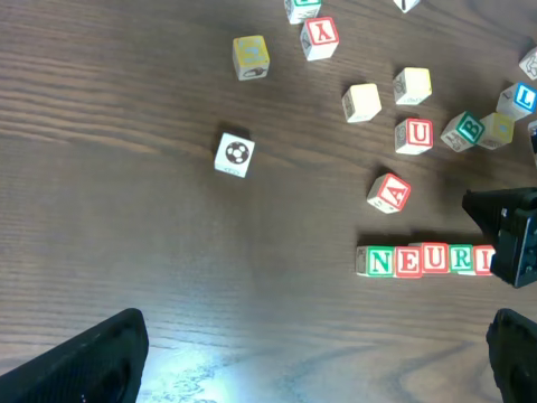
After turning this image a quarter turn clockwise, is the yellow-faced cube @ [251, 56] above or below the red-faced cube @ [415, 129]? Answer: Above.
In a coordinate system for this image where y increases upward, would the yellow-faced cube @ [251, 56] get a higher y value than the red-faced cube @ [415, 129]? Answer: Yes.
Name the side of the yellow-faced cube @ [251, 56] where the green-faced cube @ [375, 256] is, right or left. Answer: Right.
